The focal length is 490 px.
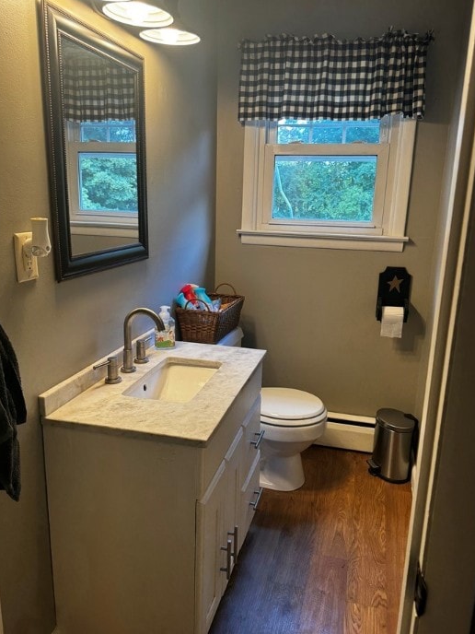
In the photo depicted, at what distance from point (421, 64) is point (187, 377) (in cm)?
192

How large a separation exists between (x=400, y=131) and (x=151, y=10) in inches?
60.4

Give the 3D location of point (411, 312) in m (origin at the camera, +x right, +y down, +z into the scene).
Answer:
(1.00, -0.02, 2.79)

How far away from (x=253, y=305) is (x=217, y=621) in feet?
5.65

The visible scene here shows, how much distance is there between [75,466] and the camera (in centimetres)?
150

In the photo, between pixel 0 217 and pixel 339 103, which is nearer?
pixel 0 217

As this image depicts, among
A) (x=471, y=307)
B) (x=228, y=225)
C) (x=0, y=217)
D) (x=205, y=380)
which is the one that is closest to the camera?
(x=471, y=307)

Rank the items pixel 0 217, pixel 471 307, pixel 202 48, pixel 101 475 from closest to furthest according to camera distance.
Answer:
pixel 471 307 → pixel 0 217 → pixel 101 475 → pixel 202 48

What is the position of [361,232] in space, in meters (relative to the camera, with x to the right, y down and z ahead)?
(0.71, -0.48, 2.79)

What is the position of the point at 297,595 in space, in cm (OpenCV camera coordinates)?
(24, 109, 193)

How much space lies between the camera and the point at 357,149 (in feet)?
8.87

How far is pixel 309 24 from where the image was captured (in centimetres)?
258

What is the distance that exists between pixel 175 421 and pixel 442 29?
233 cm

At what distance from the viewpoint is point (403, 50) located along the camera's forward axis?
7.92ft

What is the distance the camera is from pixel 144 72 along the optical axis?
6.31ft

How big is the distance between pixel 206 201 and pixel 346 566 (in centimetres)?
196

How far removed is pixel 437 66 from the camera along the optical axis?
2.46 meters

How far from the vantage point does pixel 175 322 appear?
7.89 ft

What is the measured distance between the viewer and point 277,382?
3118 mm

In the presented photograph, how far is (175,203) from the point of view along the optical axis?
7.73ft

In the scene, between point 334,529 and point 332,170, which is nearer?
point 334,529

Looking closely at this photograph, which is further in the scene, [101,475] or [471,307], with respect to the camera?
[101,475]

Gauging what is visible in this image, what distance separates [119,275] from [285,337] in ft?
4.62
